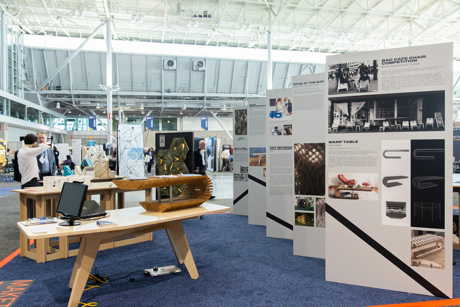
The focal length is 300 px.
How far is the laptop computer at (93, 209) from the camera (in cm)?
260.9
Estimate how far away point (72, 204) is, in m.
2.338
